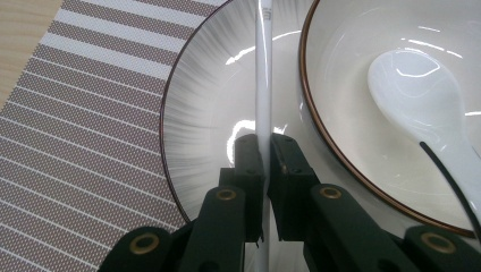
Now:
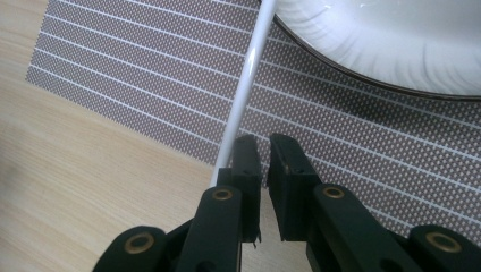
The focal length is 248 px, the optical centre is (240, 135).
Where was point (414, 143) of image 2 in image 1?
out of view
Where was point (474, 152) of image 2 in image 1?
out of view
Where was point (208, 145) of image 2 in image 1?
out of view
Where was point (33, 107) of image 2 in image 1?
out of view
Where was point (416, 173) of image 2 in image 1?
out of view
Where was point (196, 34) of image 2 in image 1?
[131, 201]
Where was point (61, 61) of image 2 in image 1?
out of view
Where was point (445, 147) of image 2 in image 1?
out of view
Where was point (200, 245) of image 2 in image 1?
on the gripper
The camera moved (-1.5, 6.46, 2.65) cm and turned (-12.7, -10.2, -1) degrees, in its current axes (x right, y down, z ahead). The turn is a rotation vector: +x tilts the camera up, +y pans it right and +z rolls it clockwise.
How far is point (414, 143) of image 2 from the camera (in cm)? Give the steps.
Same point in image 1: out of view, so can't triangulate
Depth: about 11.3 cm
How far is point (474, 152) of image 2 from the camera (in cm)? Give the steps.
Same point in image 1: out of view, so can't triangulate
Depth: about 10.7 cm
